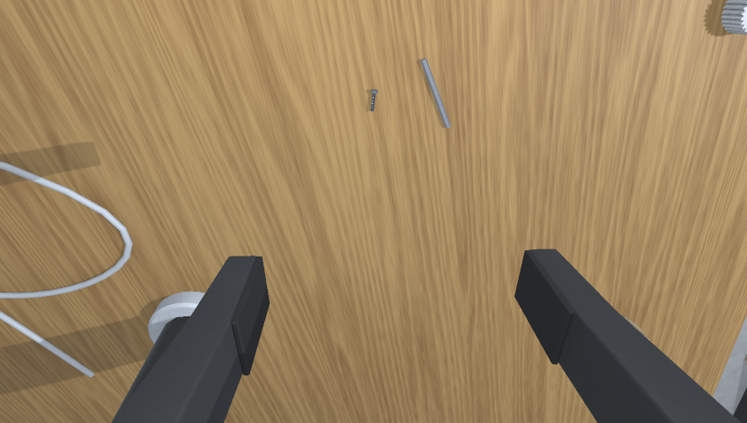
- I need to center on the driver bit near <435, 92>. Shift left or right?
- To center on the driver bit near <435, 92>, the arm must translate right.
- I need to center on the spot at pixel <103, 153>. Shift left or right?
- To center on the spot at pixel <103, 153>, the arm must translate left.
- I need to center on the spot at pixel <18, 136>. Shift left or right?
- To center on the spot at pixel <18, 136>, the arm must translate left.
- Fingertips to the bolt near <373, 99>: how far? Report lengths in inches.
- Right now, the bolt near <373, 99> is 9.0 in from the gripper tips.
